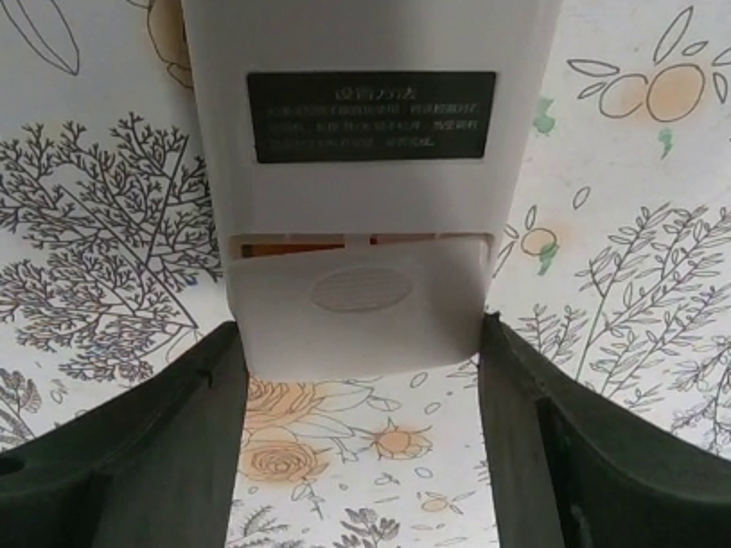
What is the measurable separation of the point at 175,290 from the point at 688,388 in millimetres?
149

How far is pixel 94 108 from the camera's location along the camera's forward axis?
12.5cm

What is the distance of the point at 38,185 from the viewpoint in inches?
5.40

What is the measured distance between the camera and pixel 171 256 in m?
0.154

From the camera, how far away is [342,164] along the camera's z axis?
116 mm

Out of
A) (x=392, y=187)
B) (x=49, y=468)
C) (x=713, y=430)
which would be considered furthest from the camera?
(x=713, y=430)

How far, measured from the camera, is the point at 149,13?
0.368 ft

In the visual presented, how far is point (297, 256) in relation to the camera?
0.430 ft

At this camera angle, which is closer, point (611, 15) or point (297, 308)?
point (611, 15)

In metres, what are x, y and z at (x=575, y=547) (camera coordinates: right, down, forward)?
(0.023, 0.030, 0.079)

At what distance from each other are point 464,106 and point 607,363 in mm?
113

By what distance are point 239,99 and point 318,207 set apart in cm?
2.5

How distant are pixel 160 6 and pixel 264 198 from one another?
0.035 metres

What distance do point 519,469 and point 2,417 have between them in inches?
5.99

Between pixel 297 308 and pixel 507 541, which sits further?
pixel 297 308

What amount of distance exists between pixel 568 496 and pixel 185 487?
50mm

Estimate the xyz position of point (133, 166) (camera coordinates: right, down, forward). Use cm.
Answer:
(-4.4, -2.1, 13.5)

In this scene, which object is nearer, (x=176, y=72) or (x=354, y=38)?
(x=354, y=38)

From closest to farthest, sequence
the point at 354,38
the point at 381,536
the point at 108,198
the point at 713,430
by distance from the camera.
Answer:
the point at 354,38
the point at 108,198
the point at 713,430
the point at 381,536

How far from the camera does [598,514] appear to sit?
0.234 feet

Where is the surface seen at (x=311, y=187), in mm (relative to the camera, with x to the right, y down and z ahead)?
(-9, -15, 119)

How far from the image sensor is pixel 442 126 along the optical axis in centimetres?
11.1

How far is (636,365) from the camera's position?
19.7cm
